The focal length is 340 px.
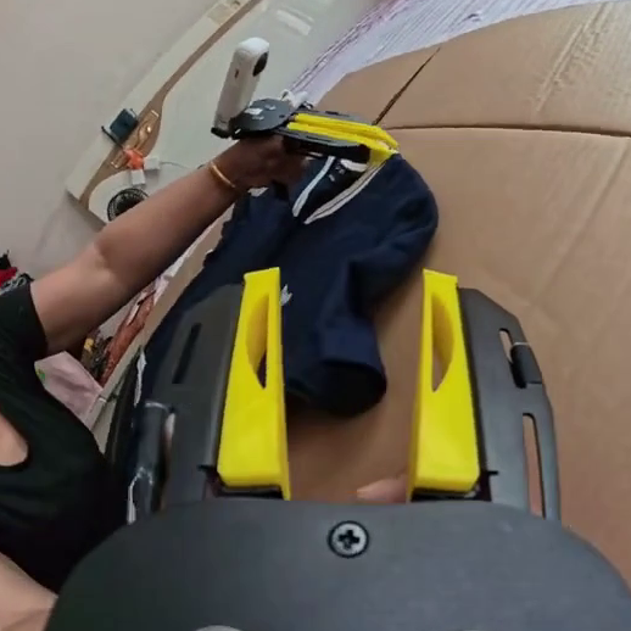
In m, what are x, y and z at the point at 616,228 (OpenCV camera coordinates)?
(0.196, -0.052, 0.164)

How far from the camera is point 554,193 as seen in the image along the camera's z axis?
0.214 meters

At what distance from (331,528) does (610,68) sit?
42.7 cm

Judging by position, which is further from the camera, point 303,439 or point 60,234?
point 60,234

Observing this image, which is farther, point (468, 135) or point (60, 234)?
point (60, 234)

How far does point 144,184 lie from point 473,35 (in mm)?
1577

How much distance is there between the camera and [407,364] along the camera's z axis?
0.821 feet

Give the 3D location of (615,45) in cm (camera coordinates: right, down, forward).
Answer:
(32.2, -28.5, 20.1)

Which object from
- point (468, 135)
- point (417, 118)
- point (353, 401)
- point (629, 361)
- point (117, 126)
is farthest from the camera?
point (117, 126)

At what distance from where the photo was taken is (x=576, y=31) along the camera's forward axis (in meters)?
0.254

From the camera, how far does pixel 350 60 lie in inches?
44.12

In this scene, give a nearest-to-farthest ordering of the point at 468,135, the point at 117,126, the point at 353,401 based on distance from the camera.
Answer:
the point at 353,401, the point at 468,135, the point at 117,126

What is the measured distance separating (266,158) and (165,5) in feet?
6.016

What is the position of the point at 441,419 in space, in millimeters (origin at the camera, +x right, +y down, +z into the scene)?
(27, 23, 71)

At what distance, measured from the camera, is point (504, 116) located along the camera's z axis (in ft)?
0.976

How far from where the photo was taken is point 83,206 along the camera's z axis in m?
1.547

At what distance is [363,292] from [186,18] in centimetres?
200.4

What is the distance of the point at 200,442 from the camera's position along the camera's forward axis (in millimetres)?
69

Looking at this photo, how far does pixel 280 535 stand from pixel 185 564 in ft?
0.054

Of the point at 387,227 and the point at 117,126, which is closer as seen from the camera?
the point at 387,227

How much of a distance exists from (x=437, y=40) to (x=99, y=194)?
1705 millimetres

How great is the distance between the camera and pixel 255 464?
2.59 inches

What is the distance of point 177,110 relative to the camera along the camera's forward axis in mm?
1445
